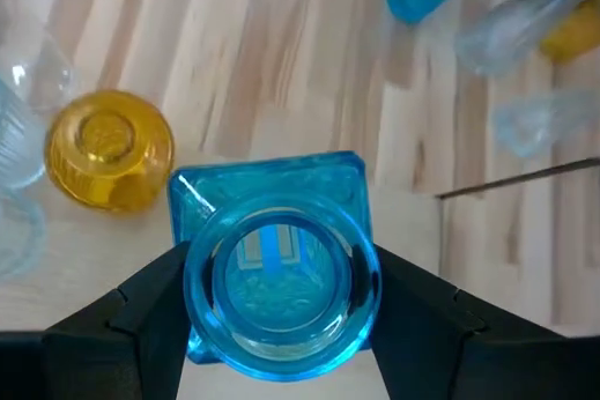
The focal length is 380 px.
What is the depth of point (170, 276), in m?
0.080
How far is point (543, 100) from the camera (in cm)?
45.5
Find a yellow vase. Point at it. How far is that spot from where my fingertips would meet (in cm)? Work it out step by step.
Where the fingertips would meet: pixel (280, 260), depth: about 11.0 cm
Yellow vase: pixel (109, 139), depth: about 19.5 cm
Ahead = object depth - fingertip depth = 19.5 - 11.0 = 8.5 cm
Right of the fingertips: about -8.2 cm
Down from the fingertips: about -4.8 cm
Total distance = sqrt(ahead^2 + right^2 + down^2) = sqrt(8.5^2 + (-8.2)^2 + (-4.8)^2) = 12.7 cm
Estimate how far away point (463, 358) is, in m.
0.061
